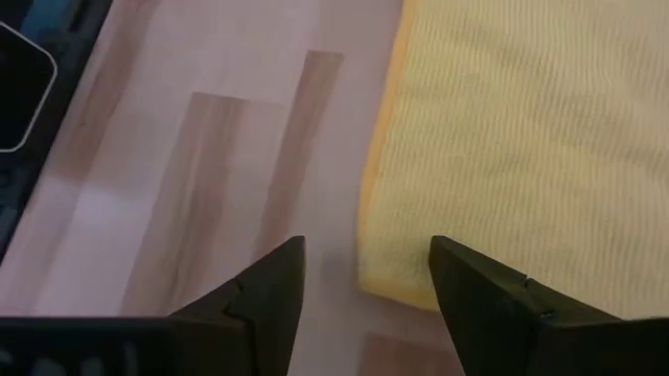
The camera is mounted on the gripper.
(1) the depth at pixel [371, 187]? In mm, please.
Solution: Looks like 122 millimetres.
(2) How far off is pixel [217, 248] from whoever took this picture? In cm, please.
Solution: Estimated at 12 centimetres.
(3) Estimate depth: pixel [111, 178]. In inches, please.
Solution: It's about 5 inches away.
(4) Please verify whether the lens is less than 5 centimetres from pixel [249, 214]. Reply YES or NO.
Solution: NO
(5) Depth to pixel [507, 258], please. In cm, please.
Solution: Around 11 centimetres.
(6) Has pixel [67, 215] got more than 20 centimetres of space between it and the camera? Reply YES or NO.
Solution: NO
